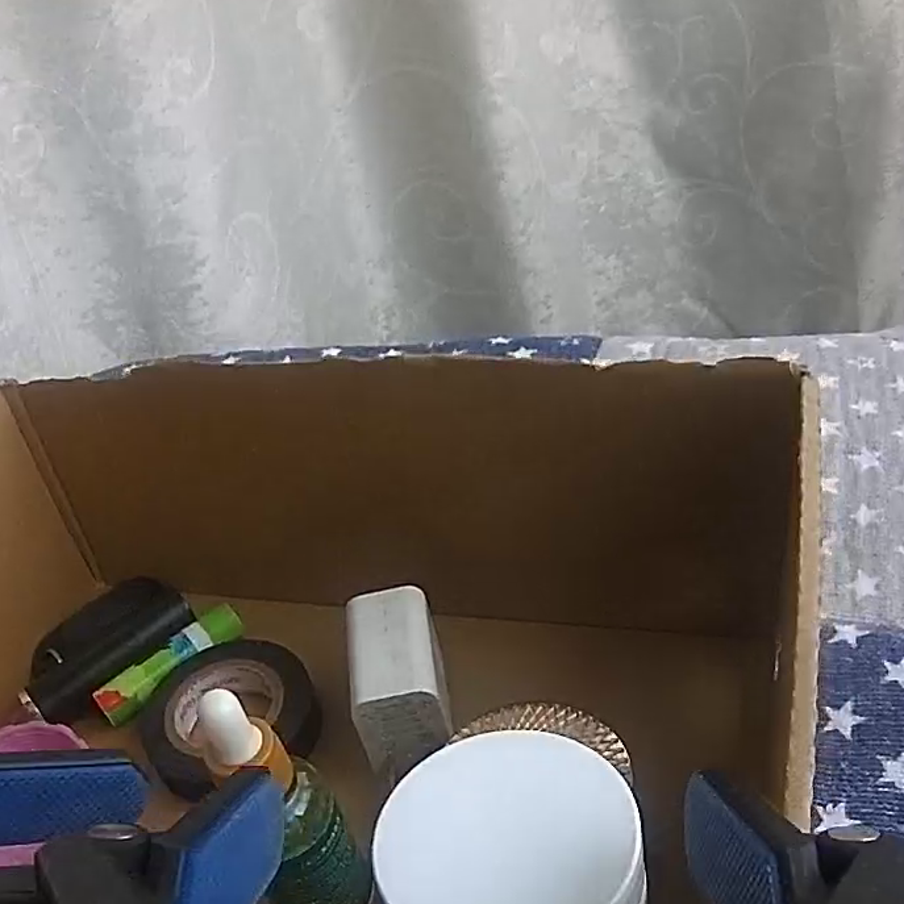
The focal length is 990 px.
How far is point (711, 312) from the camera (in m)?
1.111
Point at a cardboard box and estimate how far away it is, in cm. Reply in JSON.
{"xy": [417, 445], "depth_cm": 32.8}
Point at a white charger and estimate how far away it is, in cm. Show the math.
Position in the image: (398, 662)
Edges: (349, 693), (444, 674)
Apparent size = √((444 - 349)² + (693 - 674)²) = 97 px
Real size ≈ 3.0 cm
Distance = focal length · real size / apparent size = 990 · 3.0 / 97 = 30.6 cm
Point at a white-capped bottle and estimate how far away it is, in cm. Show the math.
Position in the image: (512, 873)
Edges: (378, 897), (647, 875)
Apparent size = √((647 - 378)² + (897 - 875)²) = 270 px
Real size ≈ 4.6 cm
Distance = focal length · real size / apparent size = 990 · 4.6 / 270 = 16.9 cm
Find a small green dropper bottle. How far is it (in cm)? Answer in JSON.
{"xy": [312, 840], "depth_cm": 25.6}
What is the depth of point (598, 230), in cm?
101.9
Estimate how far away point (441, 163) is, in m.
0.901
